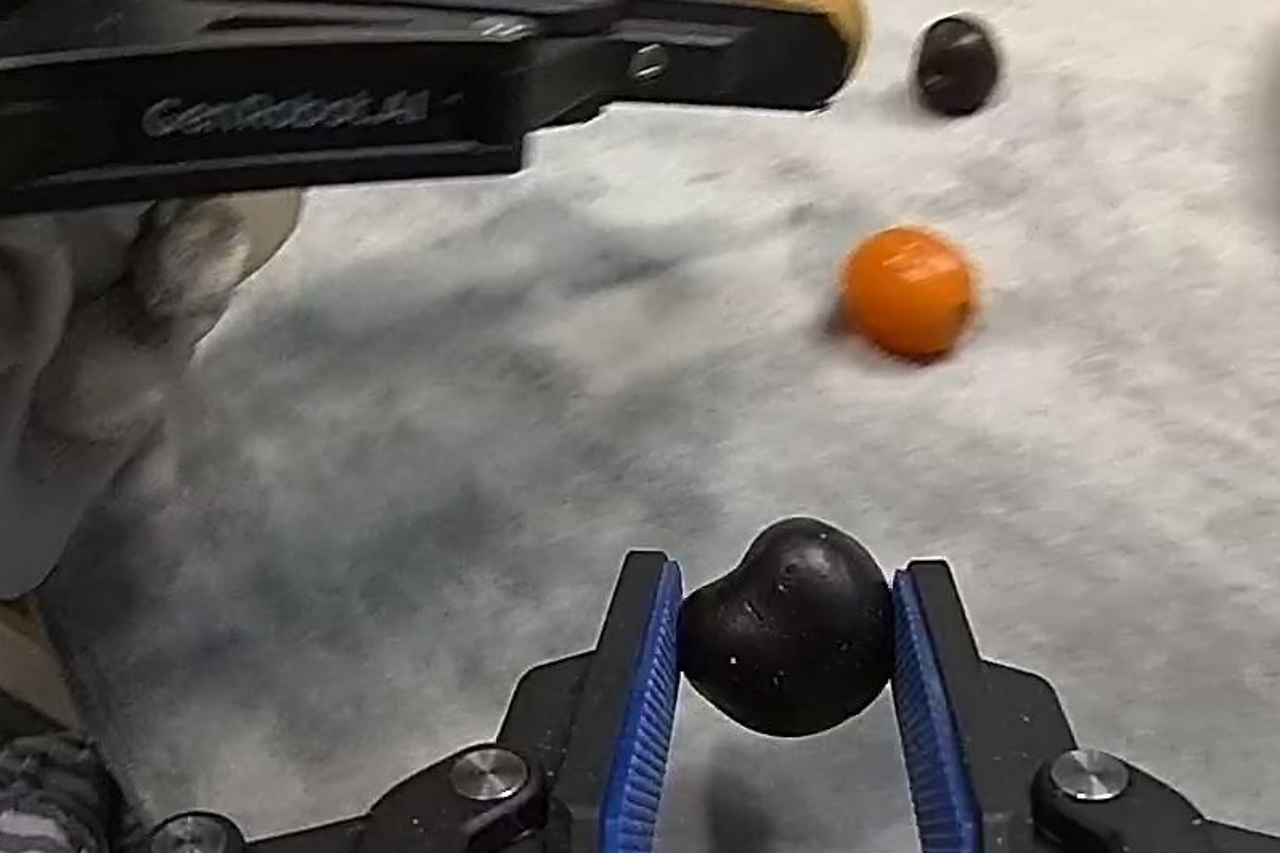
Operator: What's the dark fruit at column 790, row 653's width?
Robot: About 2.7 cm.
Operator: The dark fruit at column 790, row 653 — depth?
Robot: About 11.4 cm.
